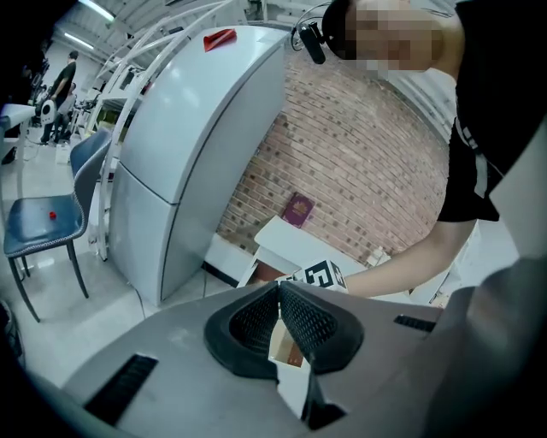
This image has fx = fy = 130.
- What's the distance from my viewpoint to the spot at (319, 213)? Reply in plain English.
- The camera sees the spot at (319, 213) at a depth of 914 mm.
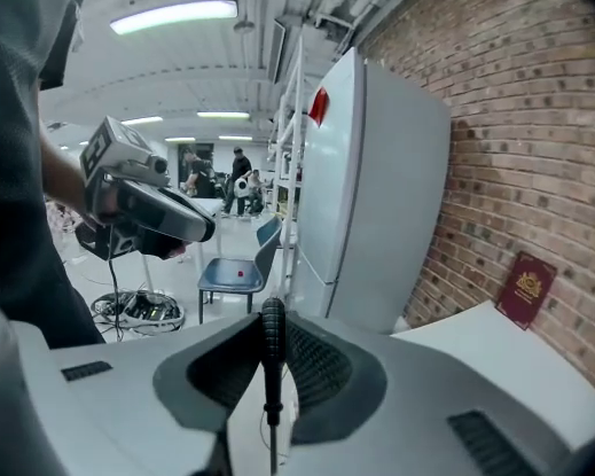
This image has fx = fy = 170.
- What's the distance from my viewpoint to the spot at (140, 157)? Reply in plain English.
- The camera sees the spot at (140, 157) at a depth of 145 mm.
